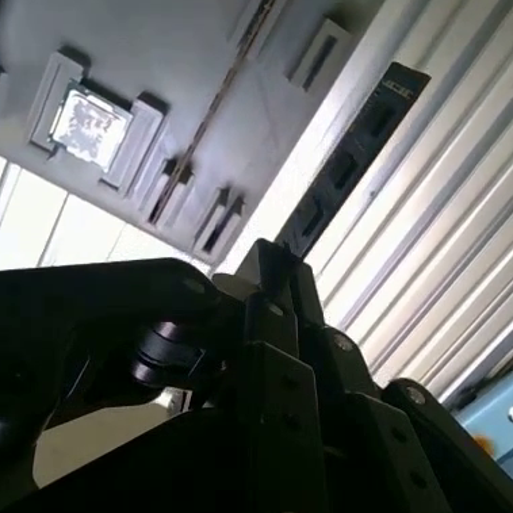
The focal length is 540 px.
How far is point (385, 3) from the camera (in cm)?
27.8
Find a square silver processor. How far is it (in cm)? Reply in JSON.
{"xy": [91, 125], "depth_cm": 29.3}
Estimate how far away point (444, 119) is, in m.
0.31
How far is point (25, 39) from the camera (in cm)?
28.2
